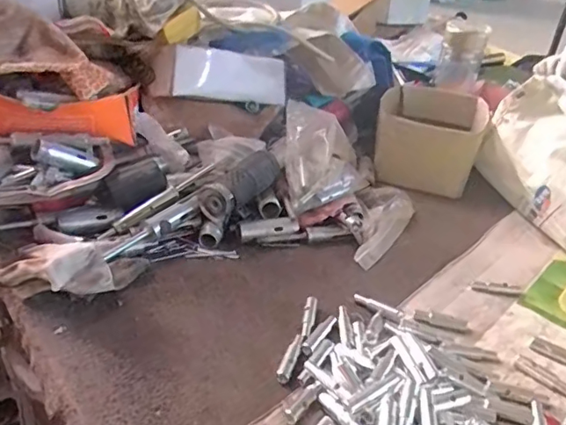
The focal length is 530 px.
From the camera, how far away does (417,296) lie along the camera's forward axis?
54.5 centimetres

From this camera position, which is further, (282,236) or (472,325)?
(282,236)

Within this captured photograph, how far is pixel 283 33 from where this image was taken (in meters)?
0.706

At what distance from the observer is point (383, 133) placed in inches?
28.65

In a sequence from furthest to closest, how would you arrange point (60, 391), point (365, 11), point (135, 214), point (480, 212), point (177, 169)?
point (365, 11) → point (480, 212) → point (177, 169) → point (135, 214) → point (60, 391)

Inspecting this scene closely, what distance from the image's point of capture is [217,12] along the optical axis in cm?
76.2

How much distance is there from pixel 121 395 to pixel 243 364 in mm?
100

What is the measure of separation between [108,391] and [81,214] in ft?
0.767

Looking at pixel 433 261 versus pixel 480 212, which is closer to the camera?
pixel 433 261

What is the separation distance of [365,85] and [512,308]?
1.243 ft

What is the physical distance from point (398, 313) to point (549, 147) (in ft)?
0.967

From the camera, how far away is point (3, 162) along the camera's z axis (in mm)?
569

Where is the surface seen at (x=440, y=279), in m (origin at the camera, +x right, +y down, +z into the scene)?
(0.172, 0.073, 0.572)

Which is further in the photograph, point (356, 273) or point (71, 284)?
point (356, 273)

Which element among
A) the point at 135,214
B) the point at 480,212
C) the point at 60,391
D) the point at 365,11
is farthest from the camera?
the point at 365,11

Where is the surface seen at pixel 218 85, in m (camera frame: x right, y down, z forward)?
(-0.089, -0.175, 0.727)

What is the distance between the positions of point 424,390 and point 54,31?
0.527 meters

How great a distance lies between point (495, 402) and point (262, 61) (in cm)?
51.9

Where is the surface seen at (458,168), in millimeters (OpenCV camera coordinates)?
(243, -61, 729)

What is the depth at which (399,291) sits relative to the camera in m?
0.549

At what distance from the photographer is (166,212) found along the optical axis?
55.9 cm

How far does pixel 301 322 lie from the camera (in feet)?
1.591

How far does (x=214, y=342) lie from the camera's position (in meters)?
0.461
